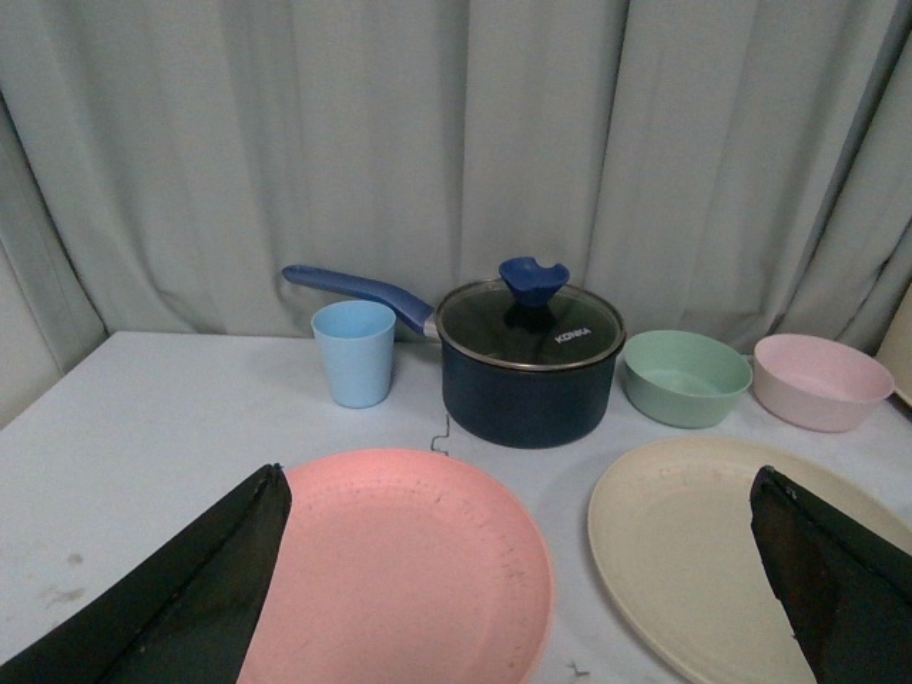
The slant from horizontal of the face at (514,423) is 86°.
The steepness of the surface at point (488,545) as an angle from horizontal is 30°.
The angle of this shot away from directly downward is 59°.
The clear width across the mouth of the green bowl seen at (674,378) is 11.5 cm.
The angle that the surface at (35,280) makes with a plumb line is 1°.
